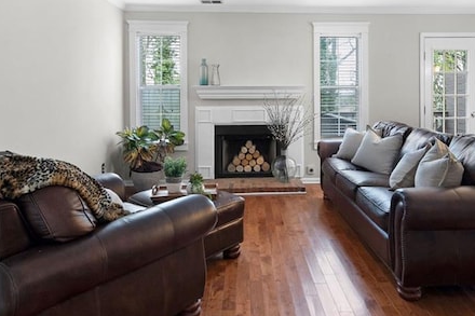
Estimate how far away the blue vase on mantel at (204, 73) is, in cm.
622.3
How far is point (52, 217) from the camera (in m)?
1.669
